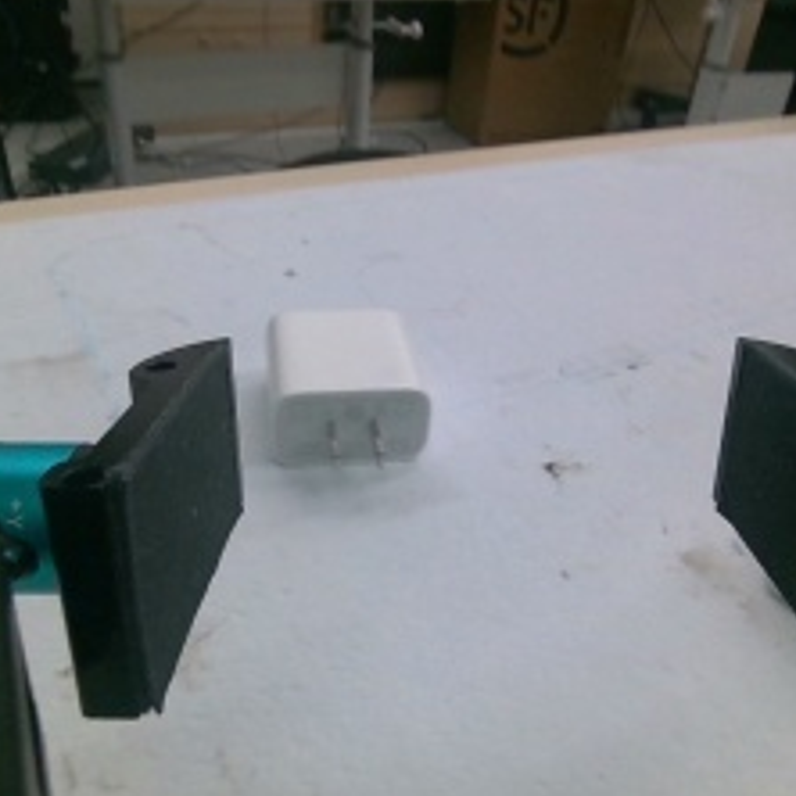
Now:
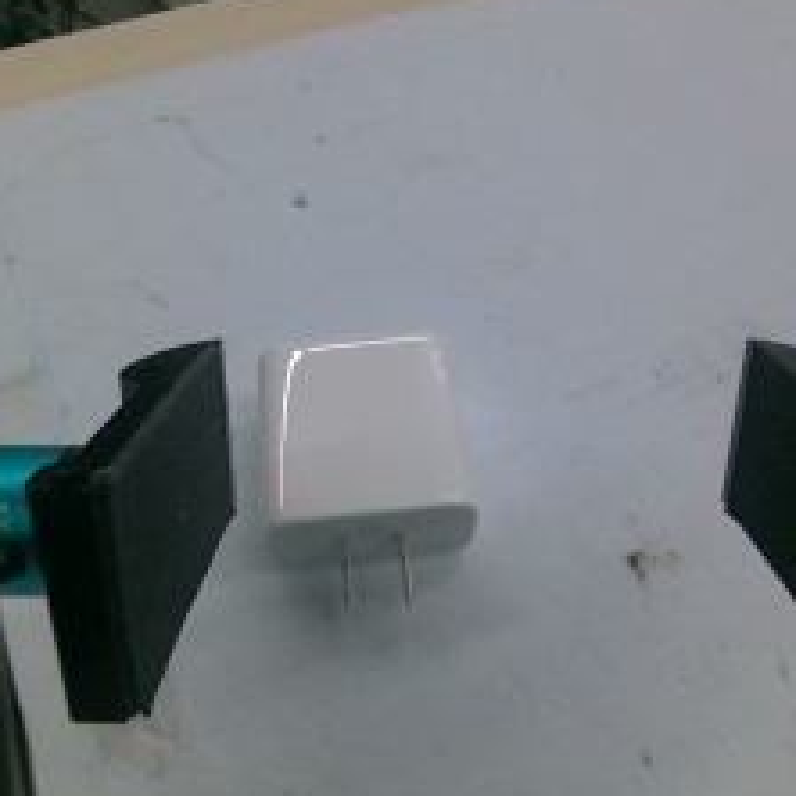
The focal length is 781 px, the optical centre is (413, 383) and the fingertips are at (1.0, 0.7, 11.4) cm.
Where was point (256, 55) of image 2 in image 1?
[256, 197]
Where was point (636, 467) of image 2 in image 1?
[548, 419]
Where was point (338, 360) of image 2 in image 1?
[327, 320]
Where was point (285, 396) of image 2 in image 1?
[286, 336]
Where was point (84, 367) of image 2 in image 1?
[121, 352]
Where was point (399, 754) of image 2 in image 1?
[375, 569]
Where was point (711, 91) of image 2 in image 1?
[592, 230]
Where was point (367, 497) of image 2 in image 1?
[350, 382]
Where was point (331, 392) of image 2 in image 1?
[322, 334]
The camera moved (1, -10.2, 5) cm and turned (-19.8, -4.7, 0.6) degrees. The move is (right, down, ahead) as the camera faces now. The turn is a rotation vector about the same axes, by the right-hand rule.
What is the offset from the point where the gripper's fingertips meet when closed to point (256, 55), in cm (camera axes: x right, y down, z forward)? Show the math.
Match in image 1: (256, 197)
Lens distortion: small
Without the rotation = (256, 197) rotated by (19.8, 4.7, -0.6) degrees = (299, -121)
Parallax in y = -121 − 55 = -176 px
Pixels from centre = -121 − 383 = -504 px
Depth = (focal length × move down − pixels from centre × move ahead) ÷ parallax = (781 × (-10.2) − (-504) × 5) ÷ (-176) = (-7966.2 − (-2520)) ÷ (-176) = -5446.2 ÷ (-176) = 30.9 cm
Right of the camera = (x − centre x) × depth ÷ focal length = (256 − 413) × 30.9 ÷ 781 = -6.2 cm
Down from the camera = (y − centre y) × depth ÷ focal length = (55 − 383) × 30.9 ÷ 781 = -13.0 cm
From the fingertips = (right, down, depth) − fingertips = (-6.2, -13.0, 30.9) − (1.0, 0.7, 11.4) = (-7.2, -13.7, 19.5) cm
Between the fingers? no
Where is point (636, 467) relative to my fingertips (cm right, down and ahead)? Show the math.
Match in image 1: (548, 419)
Lens distortion: small
Without the rotation = (548, 419) rotated by (19.8, 4.7, -0.6) degrees = (623, 138)
Parallax in y = 138 − 467 = -329 px
Pixels from centre = 138 − 383 = -245 px
Depth = (focal length × move down − pixels from centre × move ahead) ÷ parallax = (781 × (-10.2) − (-245) × 5) ÷ (-329) = (-7966.2 − (-1225)) ÷ (-329) = -6741.2 ÷ (-329) = 20.5 cm
Right of the camera = (x − centre x) × depth ÷ focal length = (636 − 413) × 20.5 ÷ 781 = 5.9 cm
Down from the camera = (y − centre y) × depth ÷ focal length = (467 − 383) × 20.5 ÷ 781 = 2.2 cm
From the fingertips = (right, down, depth) − fingertips = (5.9, 2.2, 20.5) − (1.0, 0.7, 11.4) = (4.9, 1.5, 9.1) cm
Between the fingers? no
